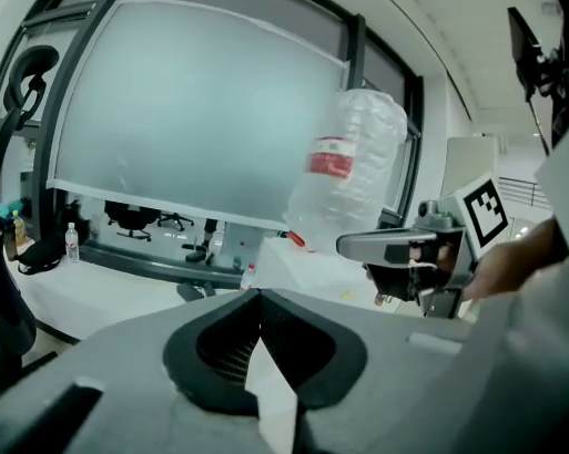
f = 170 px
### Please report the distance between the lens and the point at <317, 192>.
approximately 16.6 inches

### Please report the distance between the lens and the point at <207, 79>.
approximately 23.4 inches

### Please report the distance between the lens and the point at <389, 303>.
approximately 51.4 inches

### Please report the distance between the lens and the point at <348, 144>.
approximately 14.4 inches

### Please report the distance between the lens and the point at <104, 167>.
approximately 20.8 inches

